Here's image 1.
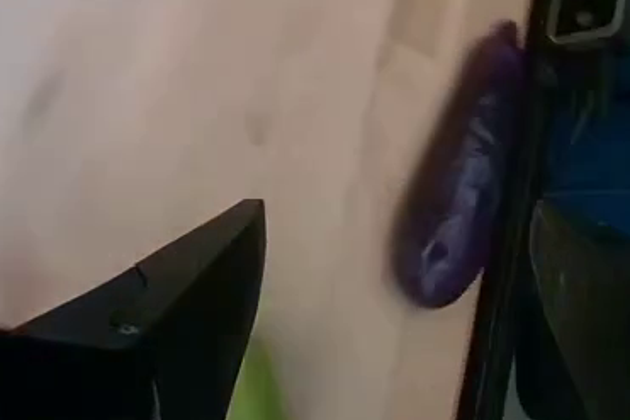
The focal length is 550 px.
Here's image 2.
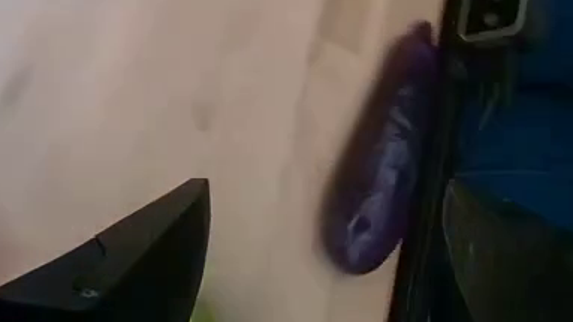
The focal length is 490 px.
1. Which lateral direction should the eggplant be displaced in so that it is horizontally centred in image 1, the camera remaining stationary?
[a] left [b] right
a
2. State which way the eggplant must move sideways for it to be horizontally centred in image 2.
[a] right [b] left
b
